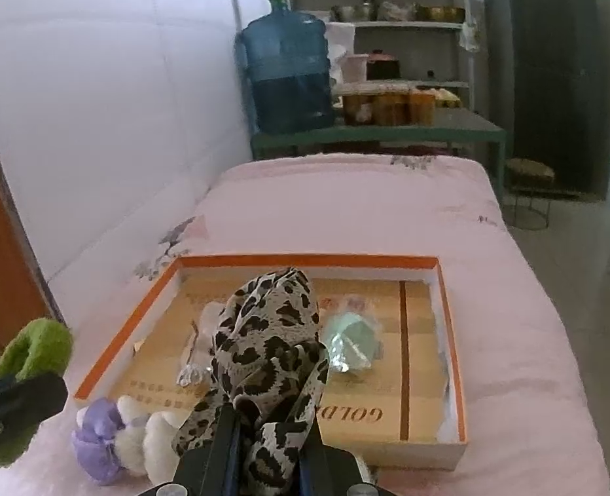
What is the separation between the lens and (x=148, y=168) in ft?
2.074

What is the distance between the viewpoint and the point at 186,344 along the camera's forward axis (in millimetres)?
368

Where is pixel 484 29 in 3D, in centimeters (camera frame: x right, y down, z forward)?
(105.2, -130.2, 194.7)

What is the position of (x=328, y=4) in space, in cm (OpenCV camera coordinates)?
(16.6, -146.9, 211.5)

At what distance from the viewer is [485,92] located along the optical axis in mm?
2125

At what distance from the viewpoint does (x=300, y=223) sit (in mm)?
598

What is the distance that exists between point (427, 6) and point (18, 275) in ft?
7.604

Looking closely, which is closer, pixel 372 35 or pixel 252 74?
pixel 252 74

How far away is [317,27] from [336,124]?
0.335 metres

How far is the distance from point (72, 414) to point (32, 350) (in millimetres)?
197

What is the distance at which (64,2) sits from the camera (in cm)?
38.9

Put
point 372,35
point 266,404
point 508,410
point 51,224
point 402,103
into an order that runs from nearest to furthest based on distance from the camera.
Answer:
point 266,404 → point 508,410 → point 51,224 → point 402,103 → point 372,35

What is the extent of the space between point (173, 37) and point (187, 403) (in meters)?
0.724

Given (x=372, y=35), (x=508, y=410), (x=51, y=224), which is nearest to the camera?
(x=508, y=410)

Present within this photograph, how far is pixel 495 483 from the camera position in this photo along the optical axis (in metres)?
0.216

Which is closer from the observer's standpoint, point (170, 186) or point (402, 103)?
point (170, 186)

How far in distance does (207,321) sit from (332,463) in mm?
270

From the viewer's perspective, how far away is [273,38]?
1143 millimetres

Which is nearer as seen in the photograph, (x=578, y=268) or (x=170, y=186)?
(x=170, y=186)

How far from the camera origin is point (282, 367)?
109 mm

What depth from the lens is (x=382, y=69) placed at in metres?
2.094

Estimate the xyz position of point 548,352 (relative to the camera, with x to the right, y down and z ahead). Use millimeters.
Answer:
(230, 87, 318)

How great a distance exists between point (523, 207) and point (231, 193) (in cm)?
177.2
